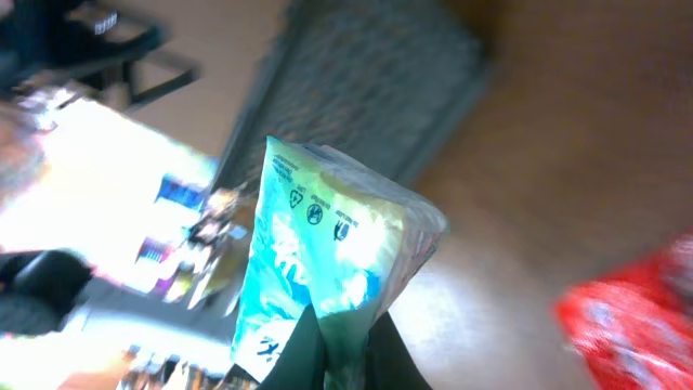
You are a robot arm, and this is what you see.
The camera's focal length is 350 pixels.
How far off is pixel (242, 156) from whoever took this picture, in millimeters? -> It's roughly 472 mm from the lens.
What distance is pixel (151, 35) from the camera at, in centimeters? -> About 25.5 cm.
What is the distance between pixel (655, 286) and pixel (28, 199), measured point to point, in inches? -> roughly 122.2 in
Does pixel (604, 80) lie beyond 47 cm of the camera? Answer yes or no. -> No
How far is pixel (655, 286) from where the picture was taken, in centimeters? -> Depth: 21.5 cm.
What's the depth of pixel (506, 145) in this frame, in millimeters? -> Looks like 419 mm.
